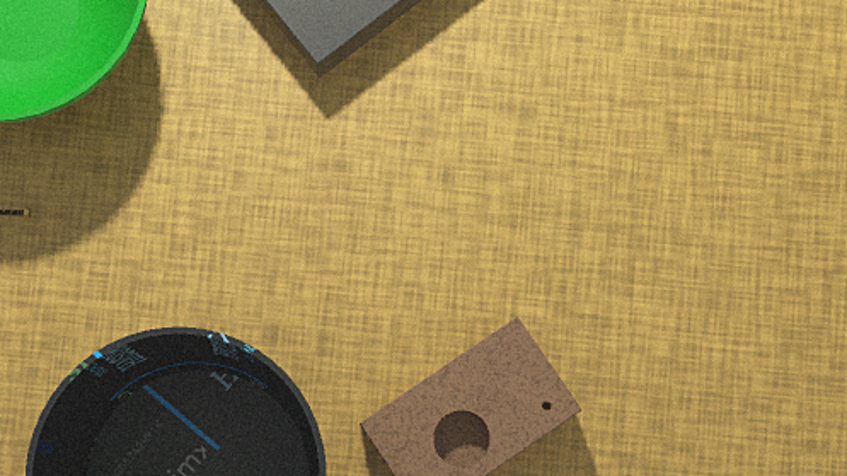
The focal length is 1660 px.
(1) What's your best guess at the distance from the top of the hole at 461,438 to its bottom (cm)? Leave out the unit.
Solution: 1.3
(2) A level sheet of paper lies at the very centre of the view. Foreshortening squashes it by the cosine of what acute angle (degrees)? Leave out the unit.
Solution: 10
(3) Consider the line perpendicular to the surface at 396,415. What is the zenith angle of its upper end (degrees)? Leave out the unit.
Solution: 0
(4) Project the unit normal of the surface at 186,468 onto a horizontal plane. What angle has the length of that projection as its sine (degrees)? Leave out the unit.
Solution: 0
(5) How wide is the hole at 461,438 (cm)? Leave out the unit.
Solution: 2.6
